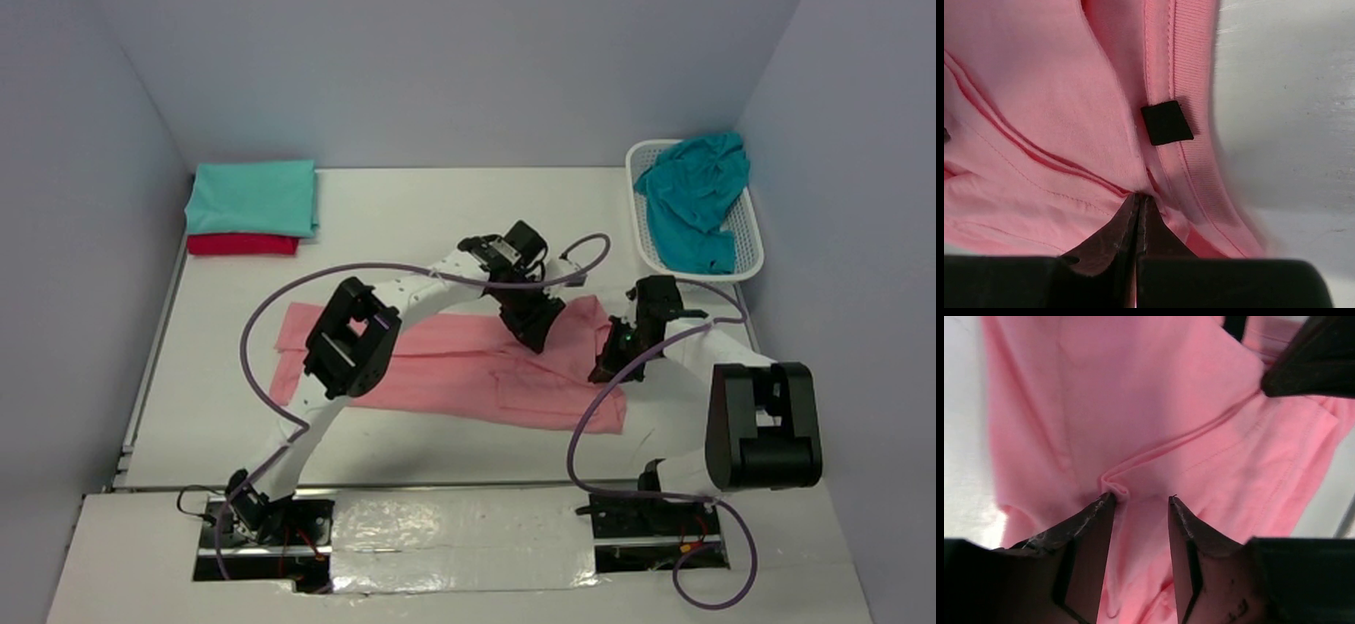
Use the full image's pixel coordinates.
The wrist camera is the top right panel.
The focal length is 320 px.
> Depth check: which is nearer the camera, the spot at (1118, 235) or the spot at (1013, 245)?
Pretty sure it's the spot at (1118, 235).
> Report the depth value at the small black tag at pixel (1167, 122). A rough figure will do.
Roughly 116 millimetres.
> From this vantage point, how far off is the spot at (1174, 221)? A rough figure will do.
About 144 millimetres from the camera.
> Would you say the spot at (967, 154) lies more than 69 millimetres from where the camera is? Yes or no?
yes
